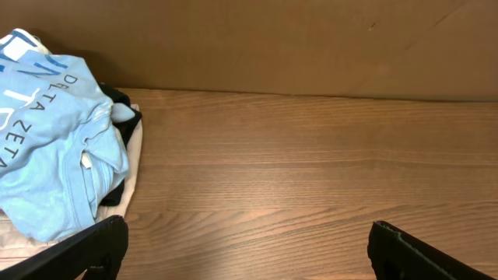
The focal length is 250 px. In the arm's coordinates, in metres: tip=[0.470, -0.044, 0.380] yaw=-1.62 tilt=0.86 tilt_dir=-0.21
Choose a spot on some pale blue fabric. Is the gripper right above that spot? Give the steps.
Pale blue fabric: pixel (56, 107)
Spot straight below the gripper: (208, 240)
Offset right in the image ≈ -0.192 m
Offset up in the image ≈ 0.138 m
Image right, in the arm's axes = (cos(yaw), sin(yaw)) = (cos(-1.62), sin(-1.62)) = (-0.049, -0.999)
Image up, in the arm's axes = (-sin(yaw), cos(yaw)) = (0.999, -0.049)
Move = offset right × image right + offset up × image up = -0.192 × (-0.049, -0.999) + 0.138 × (0.999, -0.049) = (0.147, 0.185) m
Goal = tip + move = (0.470, -0.044) + (0.147, 0.185) = (0.617, 0.141) m
Distance to move = √(0.147² + 0.185²) = 0.236 m
Lined up (within 0.02 m)? 0.236 ≥ 0.02, so no
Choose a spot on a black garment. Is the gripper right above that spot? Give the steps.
Black garment: pixel (111, 197)
Spot straight below the gripper: (208, 240)
Offset right in the image ≈ -0.143 m
Offset up in the image ≈ 0.053 m
Image right, in the arm's axes = (cos(yaw), sin(yaw)) = (cos(-1.62), sin(-1.62)) = (-0.049, -0.999)
Image up, in the arm's axes = (-sin(yaw), cos(yaw)) = (0.999, -0.049)
Move = offset right × image right + offset up × image up = -0.143 × (-0.049, -0.999) + 0.053 × (0.999, -0.049) = (0.060, 0.140) m
Goal = tip + move = (0.470, -0.044) + (0.060, 0.140) = (0.530, 0.096) m
Distance to move = √(0.060² + 0.140²) = 0.152 m
Lined up (within 0.02 m)? 0.152 ≥ 0.02, so no
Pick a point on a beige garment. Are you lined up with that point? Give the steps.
Beige garment: pixel (19, 247)
Spot straight below the gripper: (208, 240)
Offset right in the image ≈ -0.246 m
Offset up in the image ≈ -0.014 m
Image right, in the arm's axes = (cos(yaw), sin(yaw)) = (cos(-1.62), sin(-1.62)) = (-0.049, -0.999)
Image up, in the arm's axes = (-sin(yaw), cos(yaw)) = (0.999, -0.049)
Move = offset right × image right + offset up × image up = -0.246 × (-0.049, -0.999) + (-0.014) × (0.999, -0.049) = (-0.002, 0.246) m
Goal = tip + move = (0.470, -0.044) + (-0.002, 0.246) = (0.468, 0.202) m
Distance to move = √((-0.002)² + 0.246²) = 0.246 m
Lined up (within 0.02 m)? 0.246 ≥ 0.02, so no
